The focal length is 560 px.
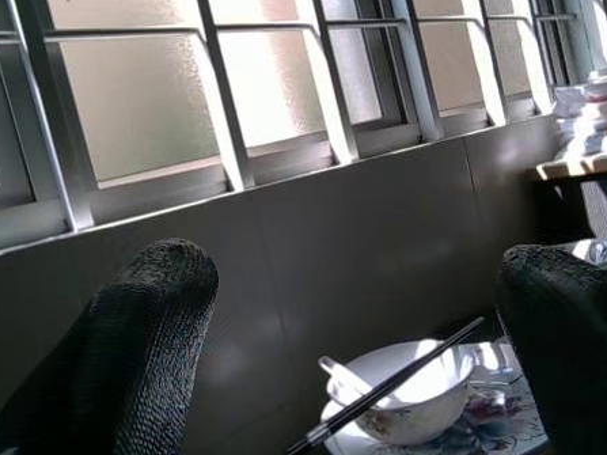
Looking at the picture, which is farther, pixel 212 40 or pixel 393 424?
pixel 212 40

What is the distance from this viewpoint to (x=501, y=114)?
1.025 meters

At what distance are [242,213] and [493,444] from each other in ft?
1.077

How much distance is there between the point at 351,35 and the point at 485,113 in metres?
0.321

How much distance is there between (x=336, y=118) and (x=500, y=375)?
1.378 ft

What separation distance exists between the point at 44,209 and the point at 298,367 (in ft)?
1.035

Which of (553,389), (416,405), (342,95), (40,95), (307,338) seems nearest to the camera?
(553,389)

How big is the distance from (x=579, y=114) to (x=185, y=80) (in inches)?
26.98

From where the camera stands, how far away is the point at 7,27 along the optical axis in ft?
1.801

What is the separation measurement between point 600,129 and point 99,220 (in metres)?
0.804

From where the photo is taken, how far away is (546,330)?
8.3 cm

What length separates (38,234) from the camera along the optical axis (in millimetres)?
553

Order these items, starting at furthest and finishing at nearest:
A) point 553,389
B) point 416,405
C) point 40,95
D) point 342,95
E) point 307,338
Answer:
point 342,95, point 307,338, point 40,95, point 416,405, point 553,389

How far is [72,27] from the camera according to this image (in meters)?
0.597

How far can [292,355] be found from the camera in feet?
2.057

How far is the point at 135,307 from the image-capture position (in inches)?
2.90

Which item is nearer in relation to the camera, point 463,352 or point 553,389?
point 553,389

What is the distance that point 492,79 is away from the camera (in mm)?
1023

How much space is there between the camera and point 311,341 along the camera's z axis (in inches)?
25.36

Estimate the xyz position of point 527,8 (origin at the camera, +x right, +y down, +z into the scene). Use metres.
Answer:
(0.470, -0.459, 1.125)

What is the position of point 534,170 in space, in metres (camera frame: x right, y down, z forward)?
(0.391, -0.096, 0.921)

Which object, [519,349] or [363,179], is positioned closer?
[519,349]

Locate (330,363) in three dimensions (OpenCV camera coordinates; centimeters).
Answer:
(2.6, 13.0, 53.8)
